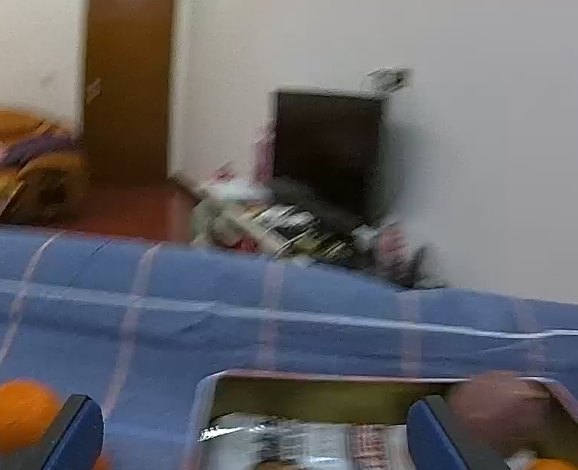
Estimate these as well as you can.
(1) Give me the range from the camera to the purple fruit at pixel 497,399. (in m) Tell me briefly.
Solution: It's roughly 0.194 m from the lens.
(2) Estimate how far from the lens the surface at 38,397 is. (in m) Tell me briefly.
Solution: It's 0.200 m away.
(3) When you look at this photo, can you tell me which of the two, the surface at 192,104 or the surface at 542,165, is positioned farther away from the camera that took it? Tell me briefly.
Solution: The more distant is the surface at 192,104.
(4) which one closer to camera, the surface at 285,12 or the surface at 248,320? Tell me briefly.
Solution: That's the surface at 248,320.
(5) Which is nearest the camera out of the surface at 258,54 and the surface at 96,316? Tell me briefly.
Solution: I'd say the surface at 96,316.
